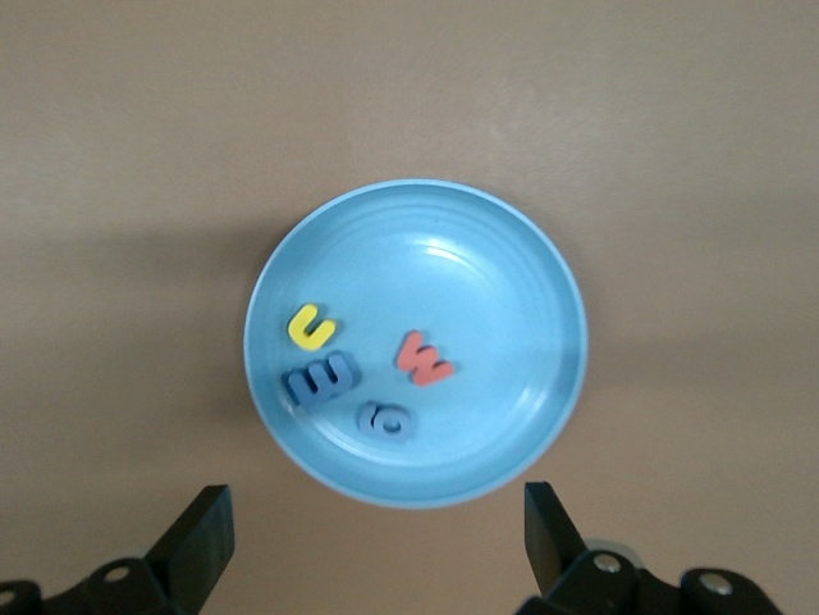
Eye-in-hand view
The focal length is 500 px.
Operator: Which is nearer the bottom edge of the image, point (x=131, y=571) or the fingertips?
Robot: Point (x=131, y=571) is nearer the bottom of the image than the fingertips.
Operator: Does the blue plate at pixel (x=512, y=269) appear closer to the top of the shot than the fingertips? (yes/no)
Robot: Yes.
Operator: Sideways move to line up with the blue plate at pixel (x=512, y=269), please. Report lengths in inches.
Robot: About 2.8 inches to the right, I think.
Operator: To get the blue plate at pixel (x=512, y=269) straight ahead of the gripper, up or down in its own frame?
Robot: Move the gripper up.
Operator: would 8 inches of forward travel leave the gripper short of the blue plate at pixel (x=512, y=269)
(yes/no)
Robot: no
